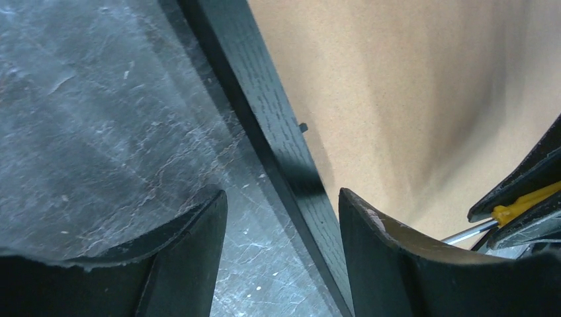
<question>Do we move right or left to line up with the screwdriver near (x=503, y=214)? Answer in a sentence.</question>
<answer>The answer is right.</answer>
<question>Estimate how far from the lens the screwdriver near (x=503, y=214) is. No need to be exact. Tell me briefly.</question>
<answer>Somewhere near 7 inches.</answer>
